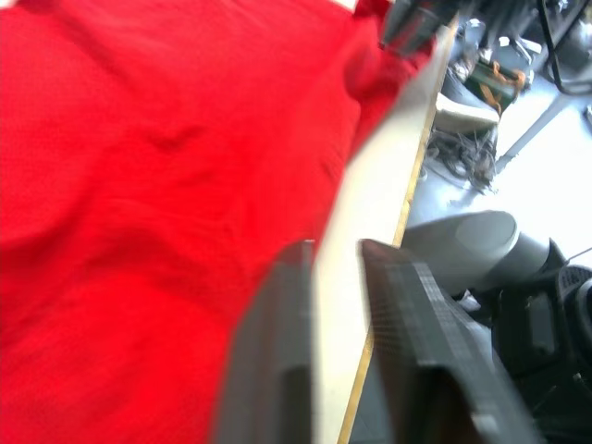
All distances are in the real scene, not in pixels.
How far would I have to move to get from pixel (197, 104) to pixel (463, 339) in a straight line? Roughly is fine. -> 21 cm
How far would I have to move to get from pixel (121, 74) to pixel (166, 154) in a straight line? Roughly is fine. -> 7 cm
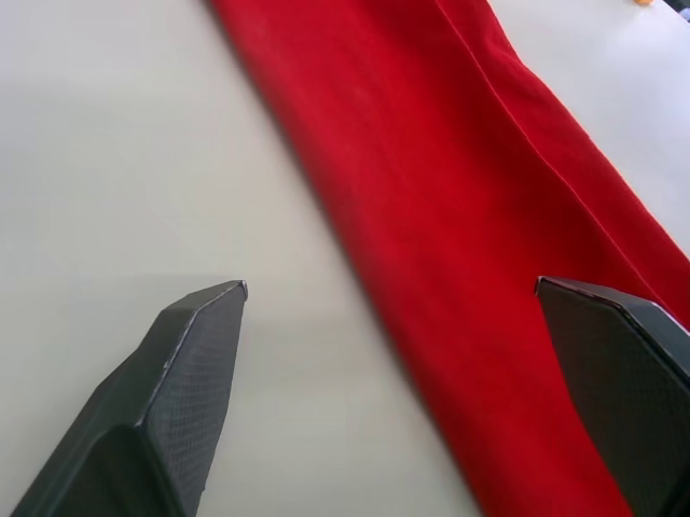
How far would I have to move to get from pixel (413, 390) to pixel (337, 279) in a straight line? Roughly is fine. -> 4 cm
How far would I have to move to get from pixel (662, 493) to pixel (273, 191) in a straight line? Roughly is fine. -> 12 cm
